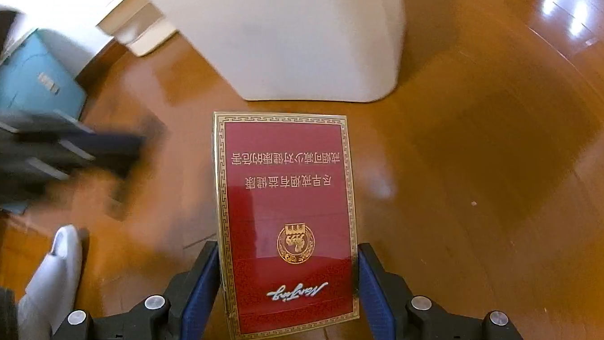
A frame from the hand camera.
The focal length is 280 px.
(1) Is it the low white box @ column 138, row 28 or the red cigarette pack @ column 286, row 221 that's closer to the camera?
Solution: the red cigarette pack
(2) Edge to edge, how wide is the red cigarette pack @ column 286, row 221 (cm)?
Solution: 6 centimeters
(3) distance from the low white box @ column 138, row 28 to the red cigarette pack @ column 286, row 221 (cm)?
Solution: 72 centimeters
